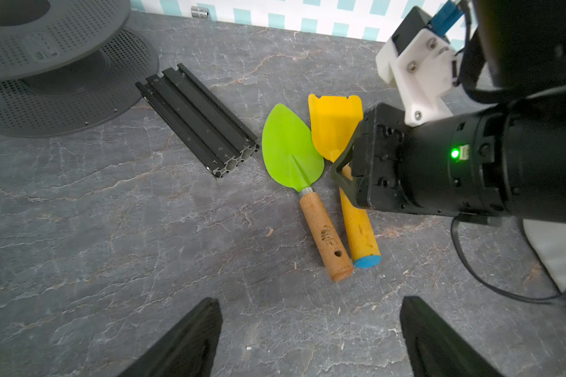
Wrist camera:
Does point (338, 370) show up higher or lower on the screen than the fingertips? Lower
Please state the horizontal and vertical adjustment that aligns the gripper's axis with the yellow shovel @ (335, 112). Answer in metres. 0.04m to the right / 0.04m up
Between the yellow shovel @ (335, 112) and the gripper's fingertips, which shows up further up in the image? The yellow shovel @ (335, 112)
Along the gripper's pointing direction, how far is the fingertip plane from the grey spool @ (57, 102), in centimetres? 20cm
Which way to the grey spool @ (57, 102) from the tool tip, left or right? Left
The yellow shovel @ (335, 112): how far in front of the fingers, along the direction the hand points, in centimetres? 22cm
